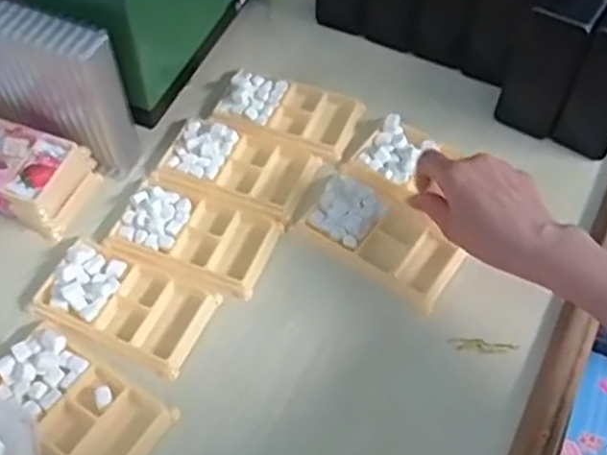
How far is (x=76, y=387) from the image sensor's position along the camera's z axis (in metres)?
0.51

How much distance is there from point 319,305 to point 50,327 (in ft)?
0.69

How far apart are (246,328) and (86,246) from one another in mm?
153

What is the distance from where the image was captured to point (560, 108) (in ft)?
2.04

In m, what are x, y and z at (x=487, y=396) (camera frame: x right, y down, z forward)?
(0.137, 0.126, 0.508)

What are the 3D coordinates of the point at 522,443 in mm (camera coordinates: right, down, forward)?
(155, 154, 485)

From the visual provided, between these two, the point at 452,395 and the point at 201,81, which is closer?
the point at 452,395

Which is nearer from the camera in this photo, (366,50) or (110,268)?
(110,268)

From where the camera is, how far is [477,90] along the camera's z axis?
69.5 centimetres

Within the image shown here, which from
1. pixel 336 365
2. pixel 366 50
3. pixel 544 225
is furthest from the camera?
pixel 366 50

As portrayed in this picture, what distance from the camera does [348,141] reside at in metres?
0.65

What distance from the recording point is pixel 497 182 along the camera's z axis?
49.4cm

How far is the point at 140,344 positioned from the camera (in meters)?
0.53

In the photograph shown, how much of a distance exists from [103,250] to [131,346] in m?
0.10

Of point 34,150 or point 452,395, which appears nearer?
point 452,395

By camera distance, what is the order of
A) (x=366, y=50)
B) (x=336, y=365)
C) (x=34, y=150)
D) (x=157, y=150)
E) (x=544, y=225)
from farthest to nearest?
(x=366, y=50)
(x=157, y=150)
(x=34, y=150)
(x=336, y=365)
(x=544, y=225)

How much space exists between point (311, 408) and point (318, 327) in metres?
0.06

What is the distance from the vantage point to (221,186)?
61.4 cm

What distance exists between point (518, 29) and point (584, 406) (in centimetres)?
34.0

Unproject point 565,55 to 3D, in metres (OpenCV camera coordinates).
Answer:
(0.219, -0.144, 0.584)

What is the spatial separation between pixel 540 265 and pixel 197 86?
393mm

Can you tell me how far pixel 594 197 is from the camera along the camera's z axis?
620mm

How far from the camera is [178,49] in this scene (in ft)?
2.20
